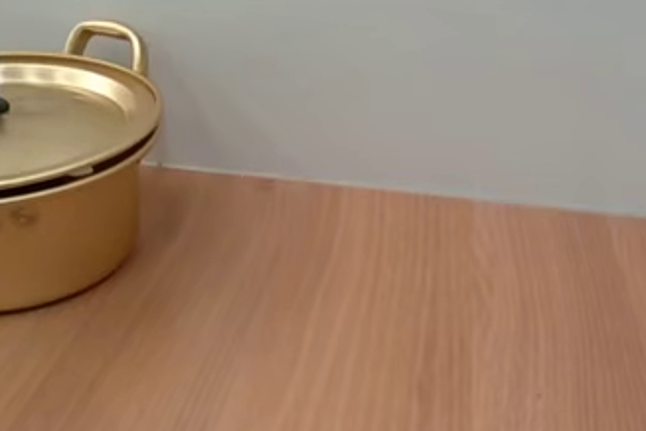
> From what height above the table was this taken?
~0.220 meters
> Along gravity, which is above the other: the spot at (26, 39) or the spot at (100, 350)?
the spot at (26, 39)
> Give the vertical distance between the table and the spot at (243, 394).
~0.000 meters
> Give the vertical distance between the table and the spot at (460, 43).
~0.095 meters
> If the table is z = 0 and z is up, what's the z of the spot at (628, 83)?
~0.083 meters
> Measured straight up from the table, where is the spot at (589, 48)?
~0.100 meters
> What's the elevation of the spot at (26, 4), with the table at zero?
~0.094 meters
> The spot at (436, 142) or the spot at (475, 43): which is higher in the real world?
the spot at (475, 43)
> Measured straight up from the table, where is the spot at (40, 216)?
~0.054 meters
